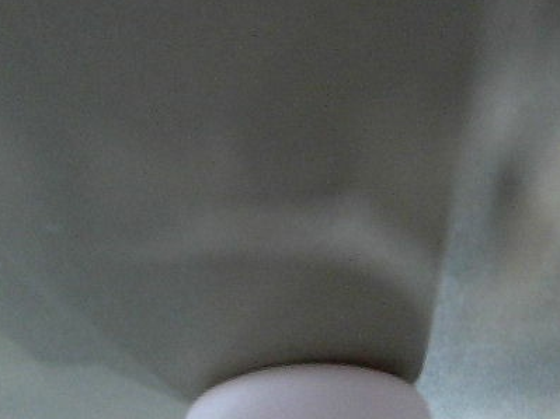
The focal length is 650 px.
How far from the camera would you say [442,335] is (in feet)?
0.439

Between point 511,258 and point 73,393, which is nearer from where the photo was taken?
point 511,258

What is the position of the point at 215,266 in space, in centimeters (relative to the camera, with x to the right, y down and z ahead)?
(-1.0, 0.9, 10.6)

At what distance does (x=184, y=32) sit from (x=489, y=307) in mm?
85

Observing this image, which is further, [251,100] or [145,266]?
[145,266]

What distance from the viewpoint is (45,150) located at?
0.079 meters

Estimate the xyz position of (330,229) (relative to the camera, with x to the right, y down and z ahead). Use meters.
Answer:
(0.008, 0.003, 0.098)

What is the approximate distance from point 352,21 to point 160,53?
2.0 centimetres

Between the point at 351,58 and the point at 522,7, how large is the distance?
18 mm

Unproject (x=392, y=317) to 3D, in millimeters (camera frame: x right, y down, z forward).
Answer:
(21, 20, 125)

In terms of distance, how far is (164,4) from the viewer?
0.062 metres

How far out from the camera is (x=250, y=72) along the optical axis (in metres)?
0.070

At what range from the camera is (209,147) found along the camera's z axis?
0.080m

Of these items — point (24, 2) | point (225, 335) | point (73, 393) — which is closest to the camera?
point (24, 2)

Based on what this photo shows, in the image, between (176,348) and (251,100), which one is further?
(176,348)

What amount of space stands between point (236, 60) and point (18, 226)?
4.5 centimetres

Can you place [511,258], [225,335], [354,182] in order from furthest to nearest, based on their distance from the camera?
1. [225,335]
2. [511,258]
3. [354,182]

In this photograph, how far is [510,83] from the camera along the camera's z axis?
73 millimetres

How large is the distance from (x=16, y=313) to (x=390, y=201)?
0.070m

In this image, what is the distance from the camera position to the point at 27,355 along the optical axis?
0.133 meters

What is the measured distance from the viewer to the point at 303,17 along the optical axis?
0.064 m

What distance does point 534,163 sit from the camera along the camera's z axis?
8.6 cm

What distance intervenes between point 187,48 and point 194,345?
7.9cm
